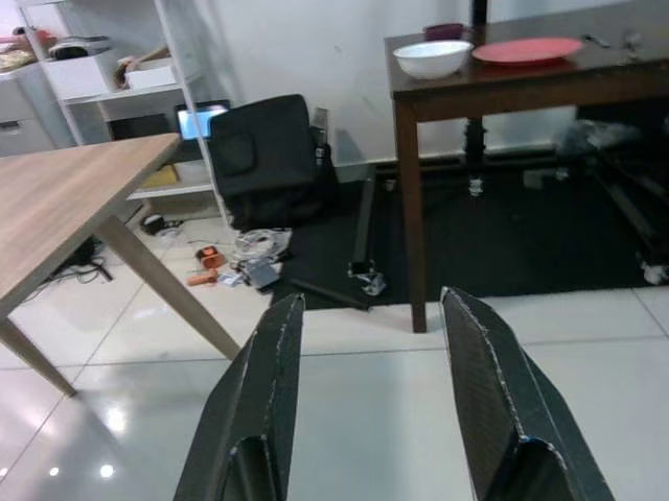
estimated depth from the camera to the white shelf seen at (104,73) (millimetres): 1582
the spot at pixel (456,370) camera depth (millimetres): 94
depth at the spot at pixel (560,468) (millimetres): 62
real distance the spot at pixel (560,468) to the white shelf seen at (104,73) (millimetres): 1905
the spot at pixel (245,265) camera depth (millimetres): 1492
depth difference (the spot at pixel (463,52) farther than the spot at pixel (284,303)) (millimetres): 732
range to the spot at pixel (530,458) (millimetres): 66
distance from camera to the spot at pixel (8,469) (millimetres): 1026
